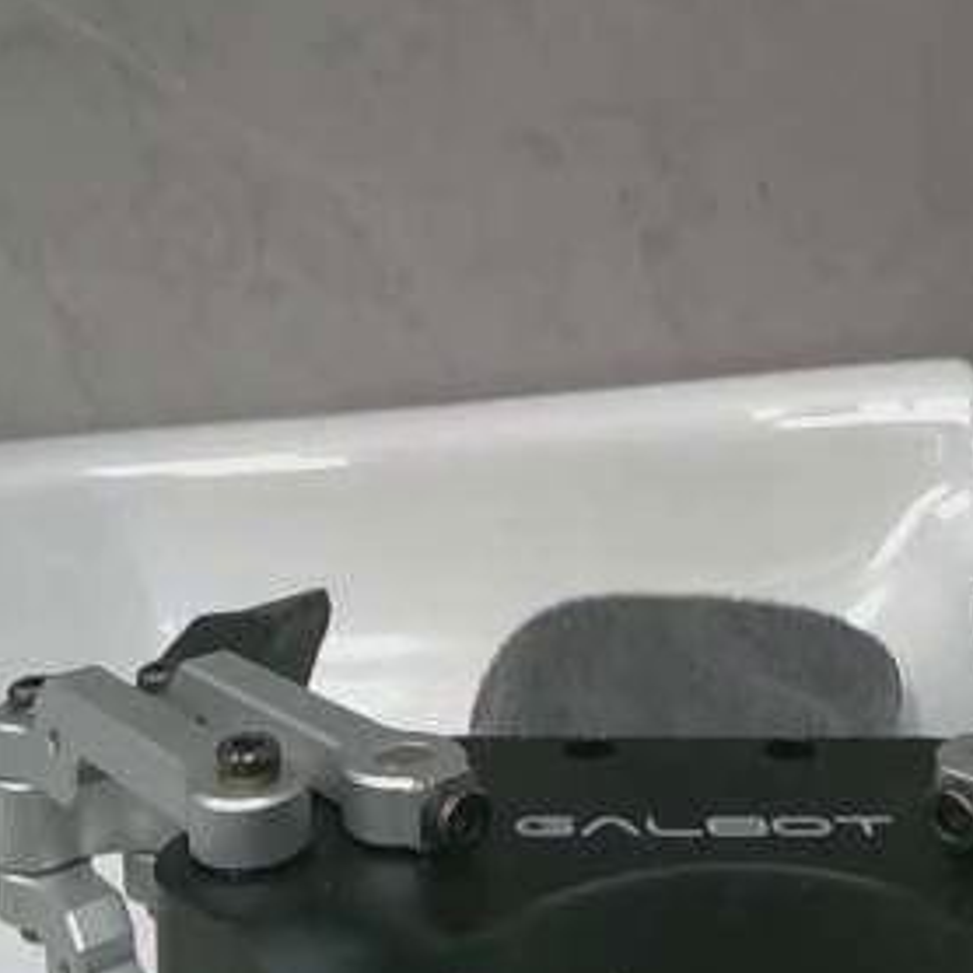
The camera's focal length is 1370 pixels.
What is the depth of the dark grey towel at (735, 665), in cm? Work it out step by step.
True size ≈ 8.5 cm
Opposite edges: (488, 665), (897, 665)
Size in the image = 897 - 488 = 409 px
Distance from the camera = focal length × true size / size in the image = 1370 × 8.5 / 409 = 28.5 cm
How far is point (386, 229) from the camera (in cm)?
33.7
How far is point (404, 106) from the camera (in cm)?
32.6
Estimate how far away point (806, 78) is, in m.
0.323
